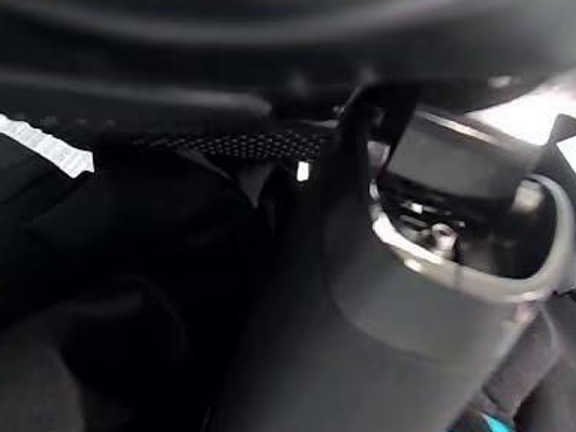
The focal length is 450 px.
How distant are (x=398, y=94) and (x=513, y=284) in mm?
29

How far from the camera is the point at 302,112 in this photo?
69 mm

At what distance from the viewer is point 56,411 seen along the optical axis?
70mm

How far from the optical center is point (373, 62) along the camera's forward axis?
0.06 metres

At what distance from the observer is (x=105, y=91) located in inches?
2.35

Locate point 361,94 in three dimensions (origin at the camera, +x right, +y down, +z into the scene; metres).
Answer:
(0.010, -0.017, 0.067)

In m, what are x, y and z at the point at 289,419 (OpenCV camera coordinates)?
(0.000, 0.029, 0.064)

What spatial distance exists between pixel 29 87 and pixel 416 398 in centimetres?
6.6

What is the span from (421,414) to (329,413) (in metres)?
0.01

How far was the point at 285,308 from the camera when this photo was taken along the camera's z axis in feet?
0.21

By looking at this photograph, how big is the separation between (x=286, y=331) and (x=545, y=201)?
0.134 ft

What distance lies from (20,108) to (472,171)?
0.06 meters

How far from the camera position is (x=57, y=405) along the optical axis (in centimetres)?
7.0

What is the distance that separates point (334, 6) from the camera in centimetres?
5.2

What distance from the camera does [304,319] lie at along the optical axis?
6.1 cm

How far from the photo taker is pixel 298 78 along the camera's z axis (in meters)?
0.06

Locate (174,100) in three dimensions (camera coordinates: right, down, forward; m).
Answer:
(-0.016, -0.016, 0.062)

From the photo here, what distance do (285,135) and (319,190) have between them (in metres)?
0.02
